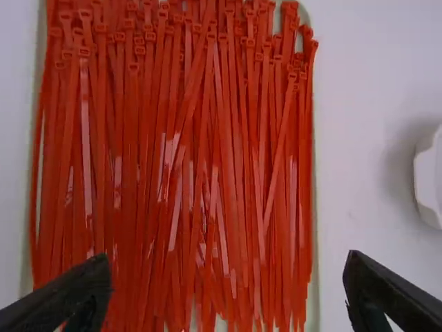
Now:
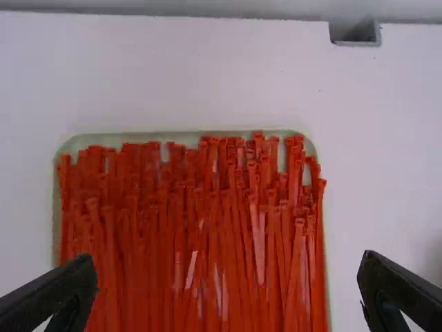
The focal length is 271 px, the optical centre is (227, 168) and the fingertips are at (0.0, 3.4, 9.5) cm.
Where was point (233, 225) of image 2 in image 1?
[229, 68]
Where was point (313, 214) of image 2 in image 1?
[305, 72]
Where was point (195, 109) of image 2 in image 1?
out of view
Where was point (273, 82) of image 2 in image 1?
out of view
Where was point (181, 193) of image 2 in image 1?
[180, 28]
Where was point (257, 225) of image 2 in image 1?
[252, 73]
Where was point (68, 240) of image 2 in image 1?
[53, 60]
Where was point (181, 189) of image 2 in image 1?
[179, 24]
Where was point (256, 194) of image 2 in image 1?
[253, 43]
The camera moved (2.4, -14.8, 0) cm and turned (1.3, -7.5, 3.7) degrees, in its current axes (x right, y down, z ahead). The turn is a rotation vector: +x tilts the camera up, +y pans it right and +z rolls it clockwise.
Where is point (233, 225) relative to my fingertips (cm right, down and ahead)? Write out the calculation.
Match in image 1: (229, 68)
Lens distortion: small
Corrected for the turn = (229, 68) rotated by (-1.3, 7.5, -3.7) degrees = (258, 73)
Disparity in y = 73 - 225 = -152 px
Pixels from centre = 73 - 168 = -95 px
Depth = (focal length * move down - pixels from centre * move ahead) / disparity = (271 * (-14.8) - (-95) * 0) / (-152) = (-4010.8 - 0) / (-152) = -4010.8 / (-152) = 26.4 cm
Right of the camera = (x - centre x) * depth / focal length = (233 - 227) * 26.4 / 271 = 0.6 cm
Down from the camera = (y - centre y) * depth / focal length = (225 - 168) * 26.4 / 271 = 5.6 cm
From the fingertips = (right, down, depth) - fingertips = (0.6, 5.6, 26.4) - (0.0, 3.4, 9.5) = (0.6, 2.2, 16.9) cm
Between the fingers? no
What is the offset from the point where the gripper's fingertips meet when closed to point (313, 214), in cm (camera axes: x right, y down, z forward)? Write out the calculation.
Match in image 1: (305, 72)
Lens distortion: small
Corrected for the turn = (305, 72) rotated by (-1.3, 7.5, -3.7) degrees = (338, 68)
Disparity in y = 68 - 214 = -146 px
Pixels from centre = 68 - 168 = -100 px
Depth = (focal length * move down - pixels from centre * move ahead) / disparity = (271 * (-14.8) - (-100) * 0) / (-146) = (-4010.8 - 0) / (-146) = -4010.8 / (-146) = 27.5 cm
Right of the camera: about 8.9 cm
Down from the camera: about 4.7 cm
From the fingertips = (right, down, depth) - fingertips = (8.9, 4.7, 27.5) - (0.0, 3.4, 9.5) = (8.9, 1.3, 18.0) cm
Between the fingers? no
